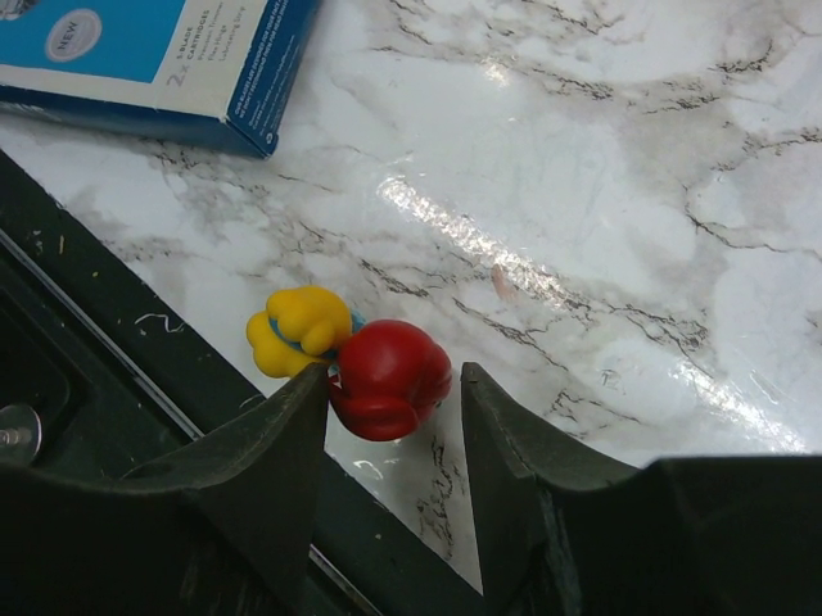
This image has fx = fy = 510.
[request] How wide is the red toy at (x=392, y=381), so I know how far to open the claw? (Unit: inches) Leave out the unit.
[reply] 1.4
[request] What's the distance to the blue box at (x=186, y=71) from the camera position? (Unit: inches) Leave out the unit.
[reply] 7.7
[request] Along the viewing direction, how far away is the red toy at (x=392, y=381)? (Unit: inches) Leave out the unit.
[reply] 5.5
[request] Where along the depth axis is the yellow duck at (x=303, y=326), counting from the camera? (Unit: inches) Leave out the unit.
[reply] 5.7
